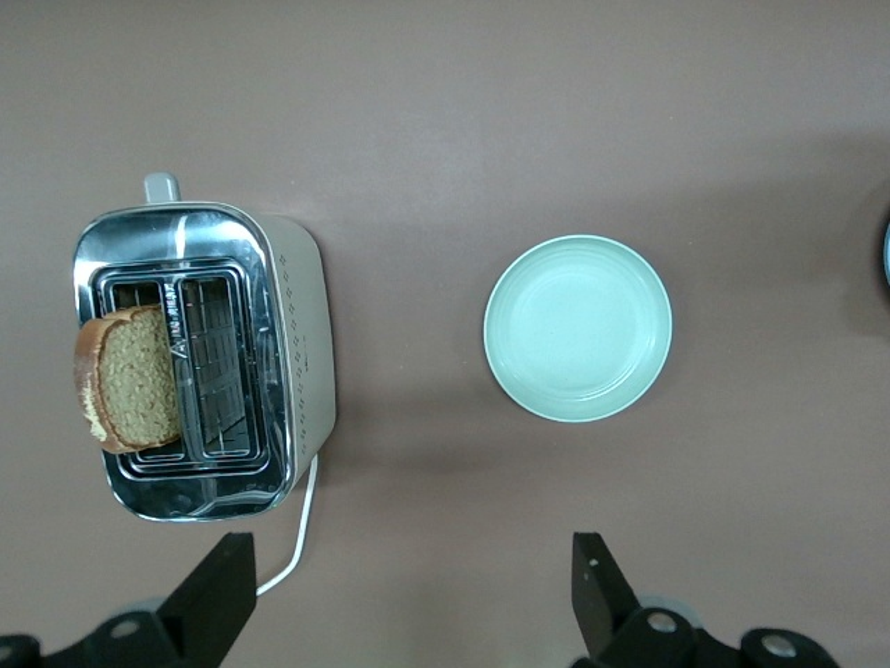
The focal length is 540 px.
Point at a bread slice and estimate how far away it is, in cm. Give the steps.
Location: (125, 382)
Edge pixels: (112, 312), (137, 450)
Size in the image = sqrt((137 - 112)**2 + (450 - 312)**2) = 140 px
Actual size ~ 10.3 cm
Depth = focal length * actual size / size in the image = 540 * 10.3 / 140 = 39.7 cm
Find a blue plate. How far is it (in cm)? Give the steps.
Location: (579, 309)
Edge pixels: (484, 328), (670, 328)
Size in the image = 670 - 484 = 186 px
Actual size ~ 19.8 cm
Depth = focal length * actual size / size in the image = 540 * 19.8 / 186 = 57.5 cm
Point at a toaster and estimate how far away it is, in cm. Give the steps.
Location: (232, 277)
Edge pixels: (186, 202), (231, 516)
Size in the image = sqrt((231 - 186)**2 + (516 - 202)**2) = 317 px
Actual size ~ 24.5 cm
Depth = focal length * actual size / size in the image = 540 * 24.5 / 317 = 41.7 cm
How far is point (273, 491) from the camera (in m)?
0.429
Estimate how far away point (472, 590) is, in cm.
63.5
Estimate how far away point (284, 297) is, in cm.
42.2
